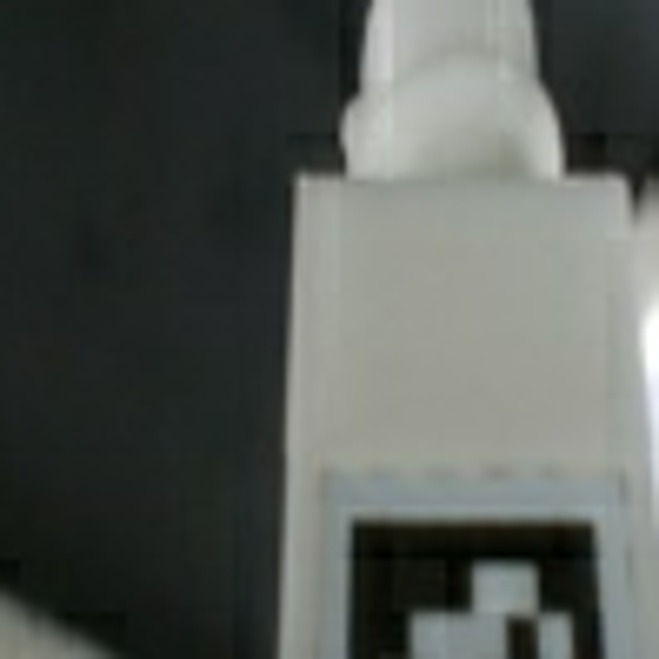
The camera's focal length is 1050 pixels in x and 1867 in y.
1. Which of the point at (422, 396) and the point at (156, 282) is at the greater distance from the camera?
It would be the point at (156, 282).
2. Estimate how far from the lens the point at (629, 36) is. Answer in metres.
It's 0.198 meters away.
3. Give me the range from the camera to the point at (116, 562). Answer in metres.
It's 0.230 meters away.
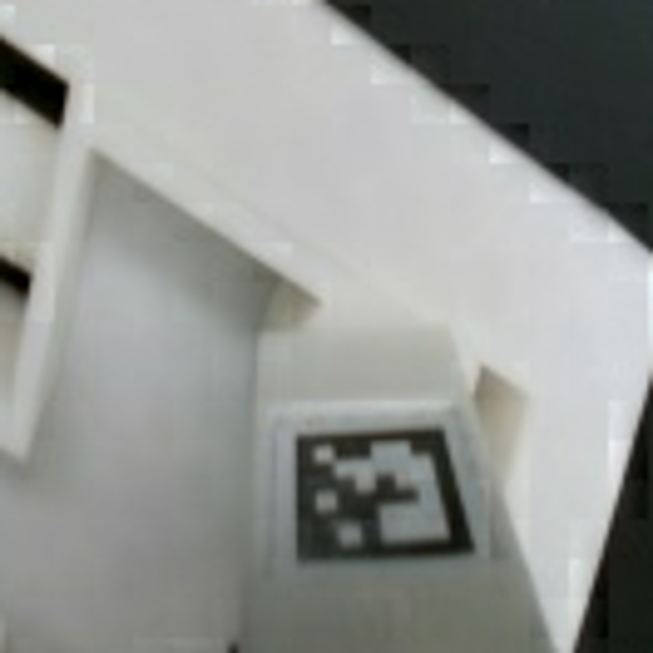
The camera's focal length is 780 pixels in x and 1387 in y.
4. Which of the point at (561, 403) and the point at (17, 531) is at the greater distance from the camera?
It would be the point at (17, 531).
5. Estimate how far from the lens the point at (264, 472) is. Answer in metres.
It's 0.088 meters away.
6. Give me the range from the camera to the point at (111, 131). Answer in metres.
It's 0.121 meters away.
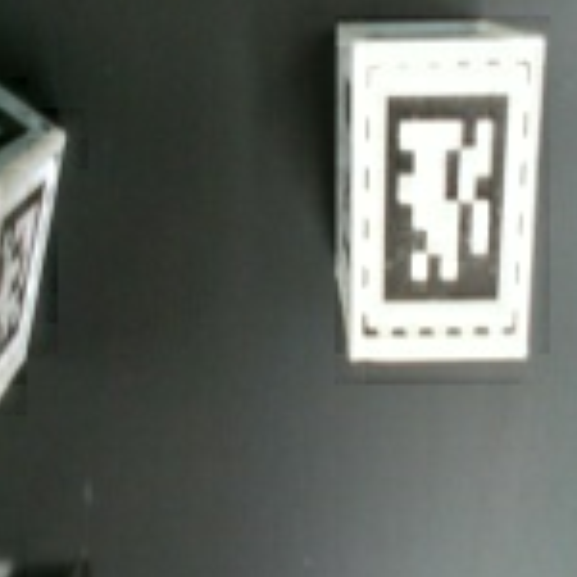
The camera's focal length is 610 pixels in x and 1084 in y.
7. Which of the point at (498, 325) and the point at (148, 48) is at the greater distance from the camera?
It would be the point at (148, 48).
8. Estimate how far from the lens the point at (525, 236) is. Answer in metres.
It's 0.100 meters away.
9. Give me the range from the camera to the point at (513, 398). Answer in metres.
It's 0.137 meters away.
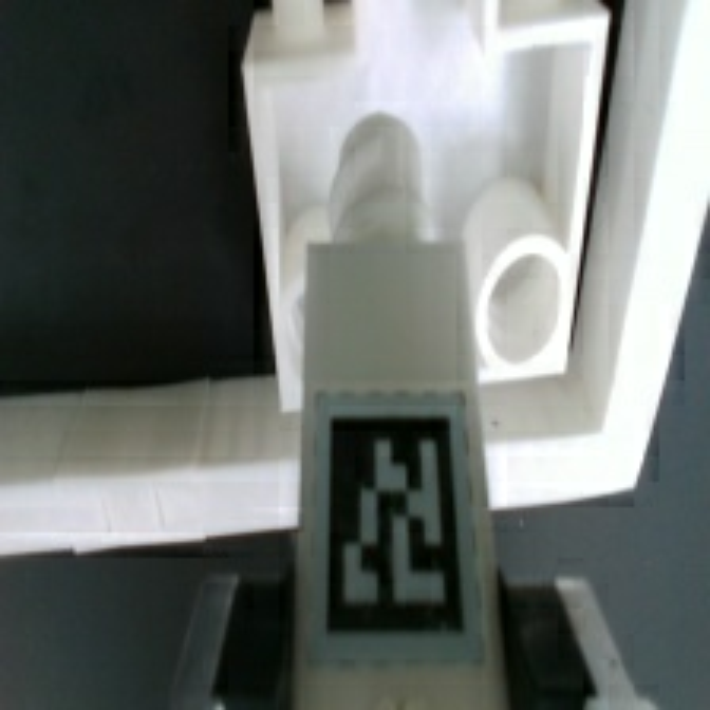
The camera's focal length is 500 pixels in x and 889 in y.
10. Which of the point at (296, 45) and the point at (464, 80) is at the greater distance from the camera?
It would be the point at (464, 80).
11. Estimate how far from the lens the point at (635, 134) is. Answer in metres.
It's 0.162 meters away.
12. Give me the range from the camera to the point at (546, 163). Answer in metres.
It's 0.180 meters away.
